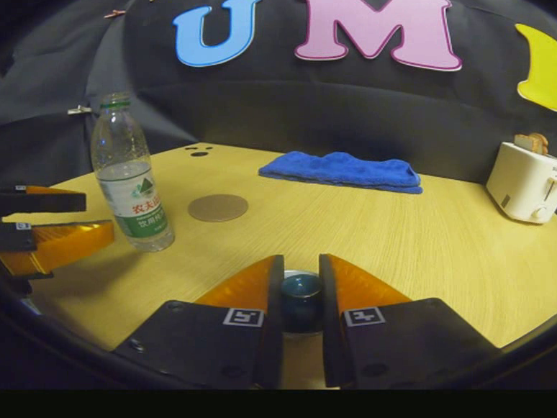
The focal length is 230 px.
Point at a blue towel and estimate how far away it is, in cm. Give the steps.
Location: (342, 171)
Edge pixels: (270, 161), (420, 178)
Apparent size = sqrt((420 - 270)^2 + (178 - 161)^2) = 151 px
Real size: about 36.7 cm
Depth = focal length * real size / apparent size = 230 * 36.7 / 151 = 55.9 cm
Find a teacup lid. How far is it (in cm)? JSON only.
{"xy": [301, 292], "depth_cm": 10.2}
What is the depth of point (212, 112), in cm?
70.0
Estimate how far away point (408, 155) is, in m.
0.550
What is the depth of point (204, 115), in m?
0.719
